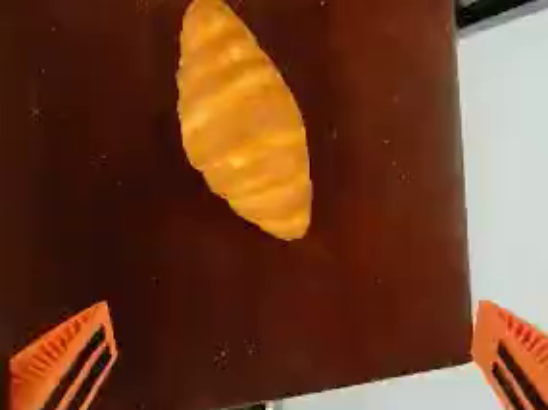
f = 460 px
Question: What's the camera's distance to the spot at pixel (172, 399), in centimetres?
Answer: 31.1

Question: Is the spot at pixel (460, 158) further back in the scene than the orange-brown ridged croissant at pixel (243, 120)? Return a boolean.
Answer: True

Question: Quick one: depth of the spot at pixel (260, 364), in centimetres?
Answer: 31.2

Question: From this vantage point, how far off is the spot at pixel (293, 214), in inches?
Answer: 10.6

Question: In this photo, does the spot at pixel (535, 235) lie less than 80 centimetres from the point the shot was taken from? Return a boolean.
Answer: False

